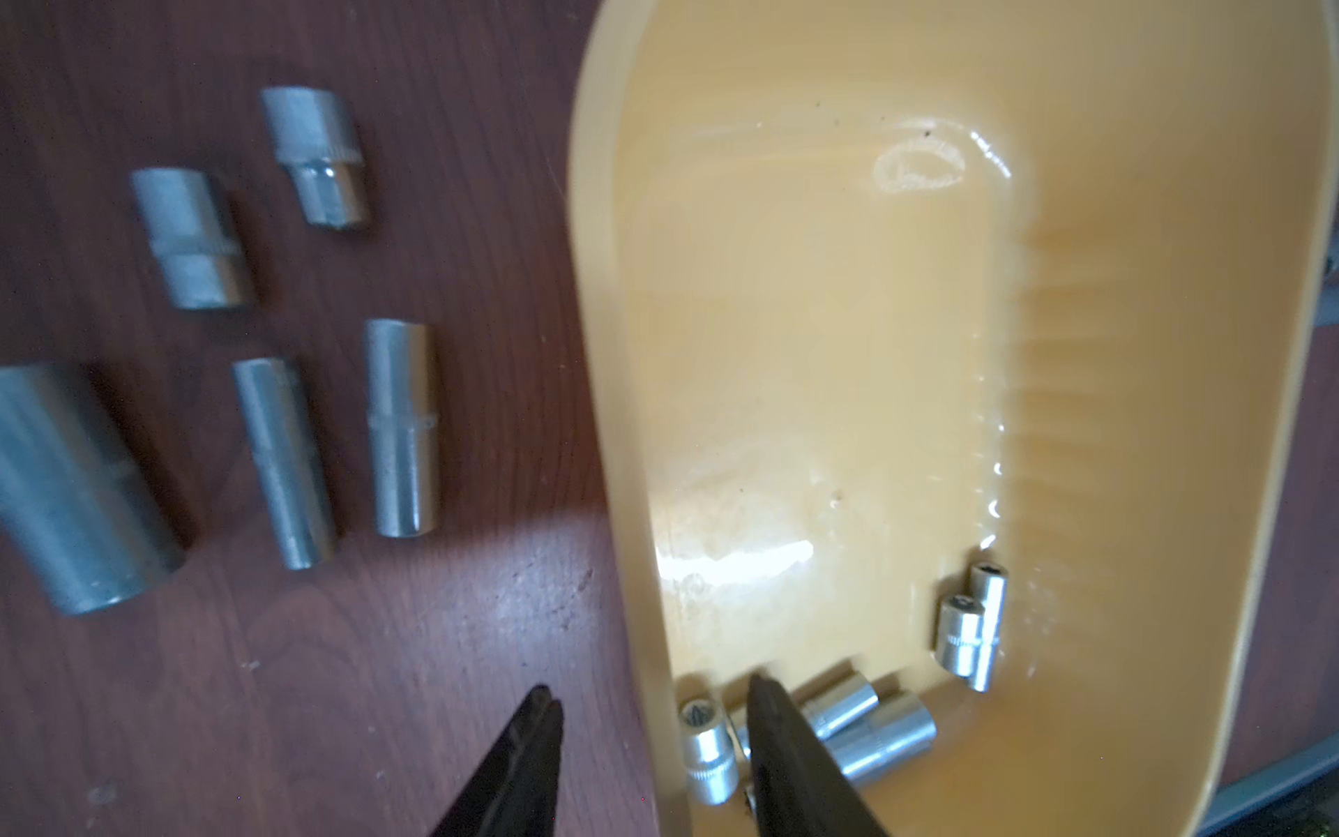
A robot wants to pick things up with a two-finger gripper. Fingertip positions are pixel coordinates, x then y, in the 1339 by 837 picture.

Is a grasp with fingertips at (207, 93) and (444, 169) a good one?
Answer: Yes

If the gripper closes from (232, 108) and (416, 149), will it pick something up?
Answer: Yes

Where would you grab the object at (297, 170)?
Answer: [[213, 112], [435, 209]]

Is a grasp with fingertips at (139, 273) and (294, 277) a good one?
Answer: Yes

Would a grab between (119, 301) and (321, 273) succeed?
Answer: Yes

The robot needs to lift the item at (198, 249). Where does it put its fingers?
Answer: [[112, 232], [298, 292]]

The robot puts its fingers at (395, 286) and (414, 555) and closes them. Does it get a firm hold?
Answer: Yes

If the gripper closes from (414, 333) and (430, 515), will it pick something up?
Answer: No

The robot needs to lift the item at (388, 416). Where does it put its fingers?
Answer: [[384, 240], [434, 589]]

